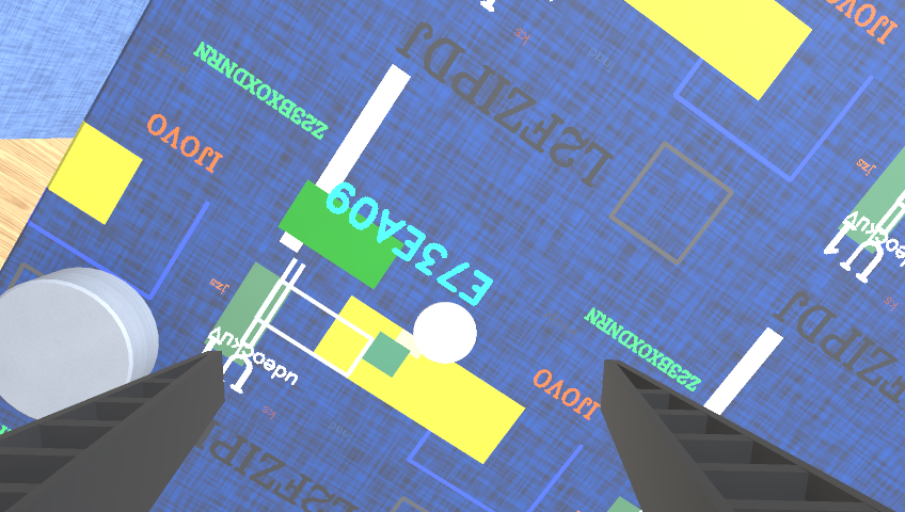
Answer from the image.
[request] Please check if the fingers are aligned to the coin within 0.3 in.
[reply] No.
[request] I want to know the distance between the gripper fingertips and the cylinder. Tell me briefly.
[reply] Approximately 5.9 in.
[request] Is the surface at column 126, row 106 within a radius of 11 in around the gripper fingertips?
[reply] Yes.
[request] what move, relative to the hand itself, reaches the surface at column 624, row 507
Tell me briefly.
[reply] Should be 3.3 in to the right, 3.9 in down and 3.6 in forward.
